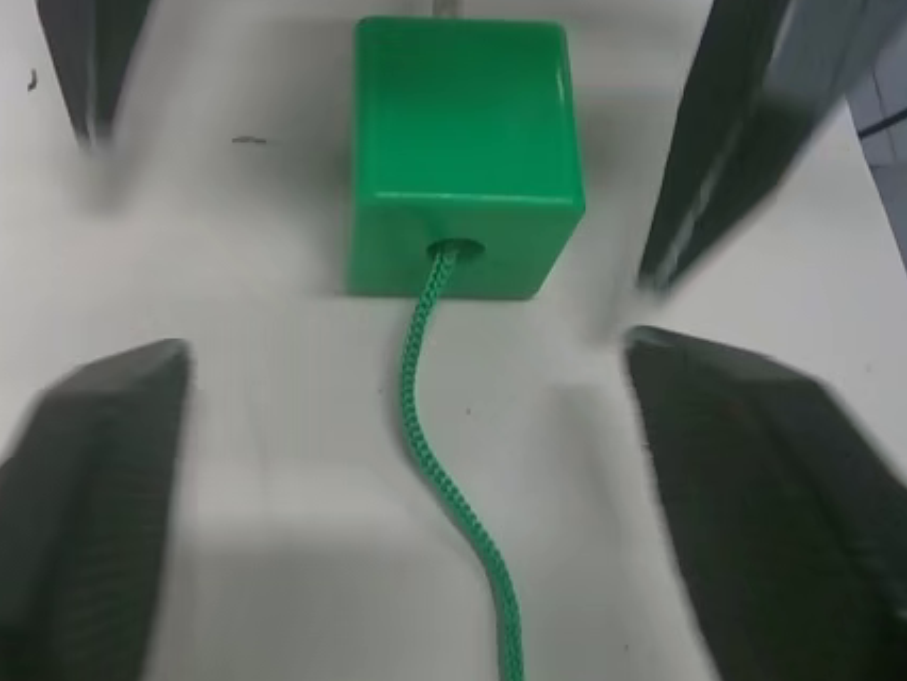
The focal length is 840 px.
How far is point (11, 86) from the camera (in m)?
0.14
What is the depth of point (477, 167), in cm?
10.2
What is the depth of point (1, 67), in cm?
14.0
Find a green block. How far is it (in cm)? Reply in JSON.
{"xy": [465, 122], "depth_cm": 10.5}
